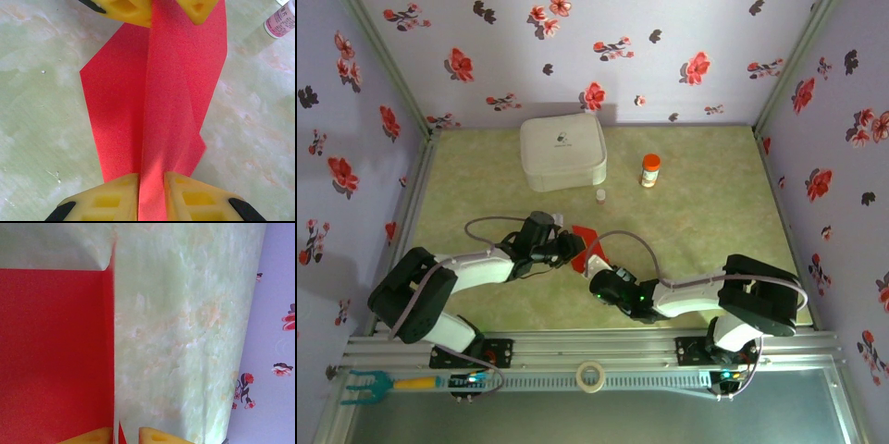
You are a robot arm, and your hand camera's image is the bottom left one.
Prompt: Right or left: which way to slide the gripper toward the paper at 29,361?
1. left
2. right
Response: 1. left

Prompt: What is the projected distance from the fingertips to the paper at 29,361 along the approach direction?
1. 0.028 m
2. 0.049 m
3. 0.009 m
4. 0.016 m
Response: 1. 0.028 m

